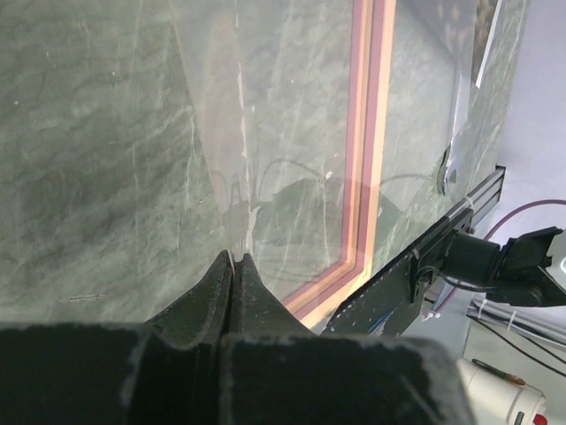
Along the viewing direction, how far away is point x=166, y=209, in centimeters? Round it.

19 cm

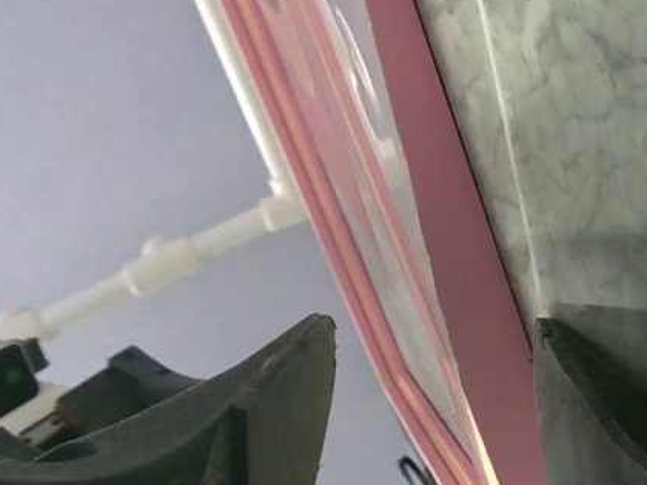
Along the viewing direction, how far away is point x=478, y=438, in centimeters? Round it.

17 cm

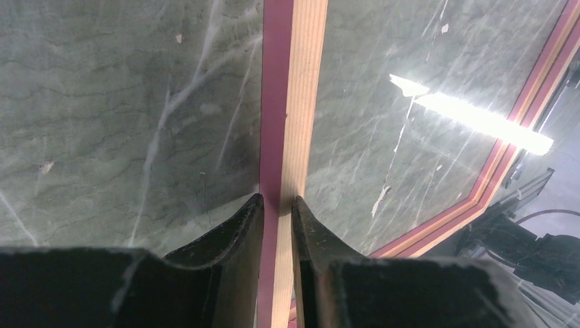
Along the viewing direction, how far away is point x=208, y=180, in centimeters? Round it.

14 cm

